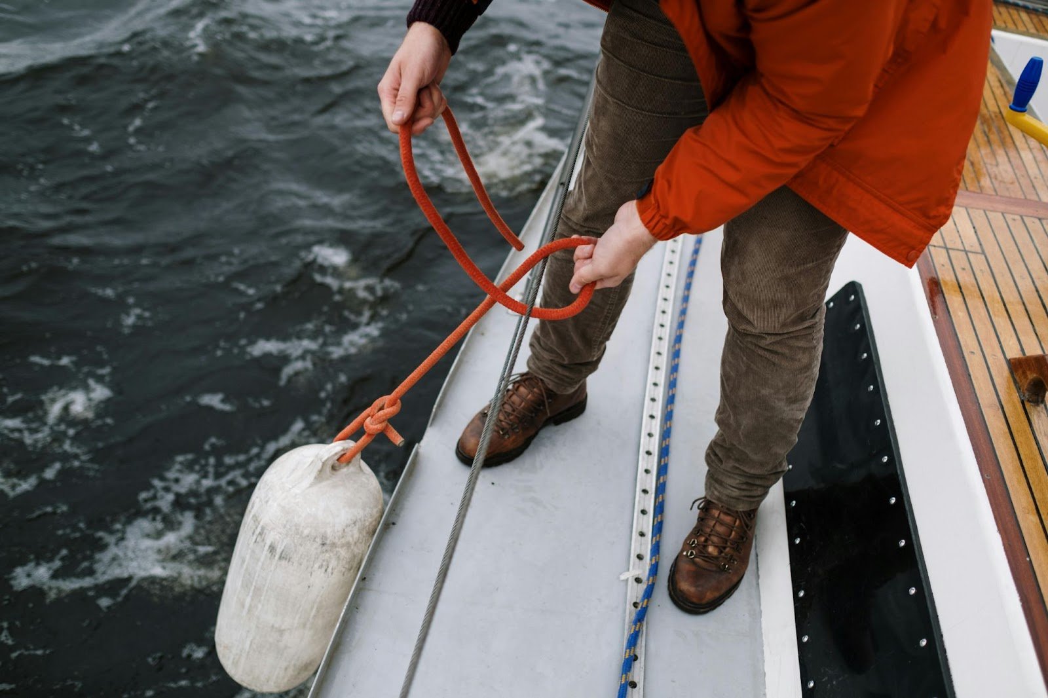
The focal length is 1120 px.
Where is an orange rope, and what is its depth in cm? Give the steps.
Pixel: (457, 251)
Opposite edges: (394, 442), (488, 197)
Size in the image = sqrt((488 - 394)^2 + (442 - 197)^2) = 262 px
True size: about 42.3 cm
Depth = focal length * true size / size in the image = 1120 * 42.3 / 262 = 180.8 cm
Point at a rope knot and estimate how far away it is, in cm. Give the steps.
Pixel: (372, 425)
Opposite edges: (338, 457), (399, 401)
Size in the image = sqrt((399 - 338)^2 + (457 - 401)^2) = 83 px
True size: about 13.9 cm
Depth = focal length * true size / size in the image = 1120 * 13.9 / 83 = 187.6 cm
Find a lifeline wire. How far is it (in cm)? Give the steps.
Pixel: (488, 422)
Opposite edges: (405, 695), (585, 120)
Size in the image = sqrt((585 - 405)^2 + (695 - 120)^2) = 603 px
True size: about 93.7 cm
Depth = focal length * true size / size in the image = 1120 * 93.7 / 603 = 174.0 cm
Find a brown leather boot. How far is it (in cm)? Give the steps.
Pixel: (520, 420)
Opposite edges: (457, 455), (584, 383)
Size in the image = sqrt((584 - 457)^2 + (455 - 383)^2) = 146 px
True size: about 28.3 cm
Depth = focal length * true size / size in the image = 1120 * 28.3 / 146 = 217.1 cm
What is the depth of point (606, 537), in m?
2.064
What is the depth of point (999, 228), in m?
2.267
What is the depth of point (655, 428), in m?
2.259
